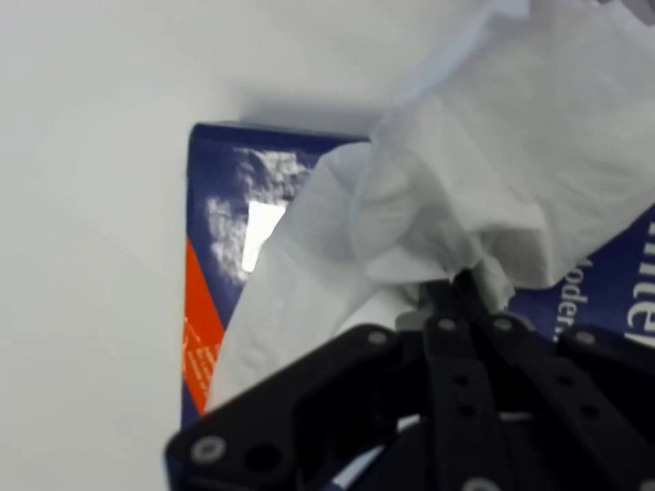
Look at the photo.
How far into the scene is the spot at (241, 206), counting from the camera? 7.2 in
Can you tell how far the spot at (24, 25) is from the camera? 9.1 in
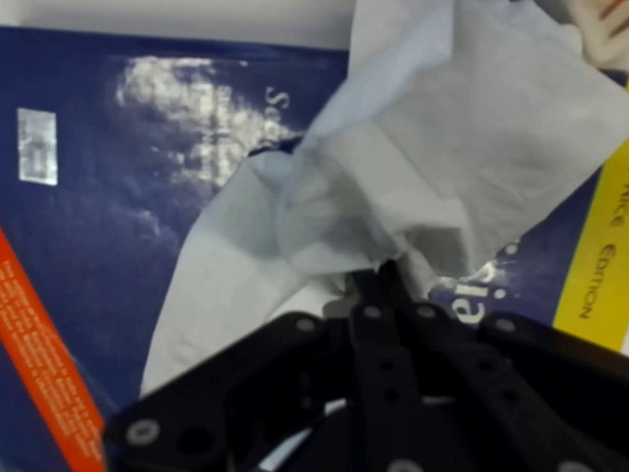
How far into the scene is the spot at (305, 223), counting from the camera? 5.8 in
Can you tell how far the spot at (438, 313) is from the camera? 5.1 in
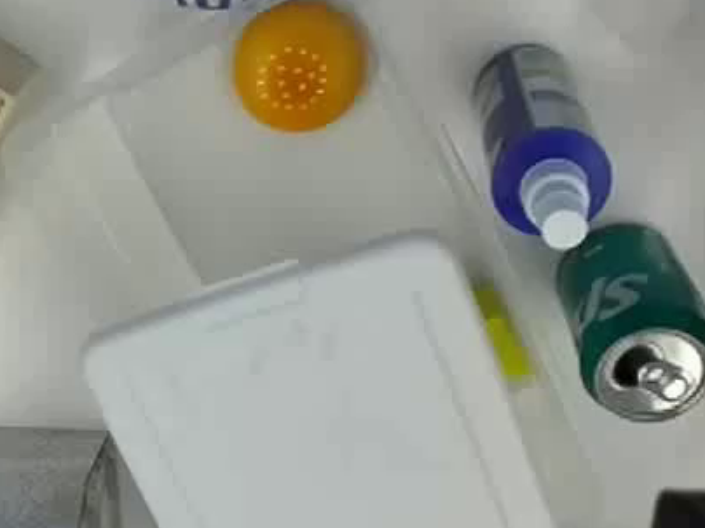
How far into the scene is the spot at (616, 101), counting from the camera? 30.4 in
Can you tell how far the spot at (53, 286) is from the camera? 32.2 in
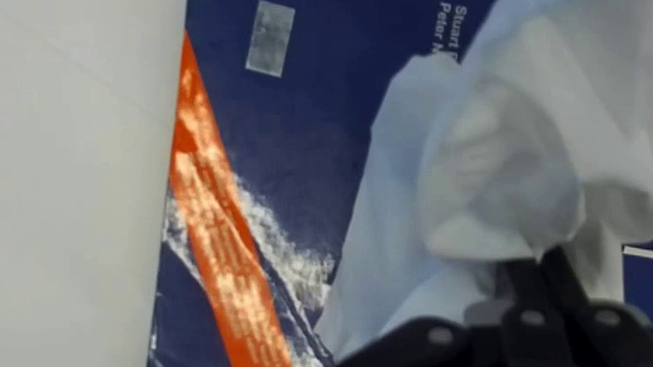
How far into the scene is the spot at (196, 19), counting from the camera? 9.9 in
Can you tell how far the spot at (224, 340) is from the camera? 10.7 in
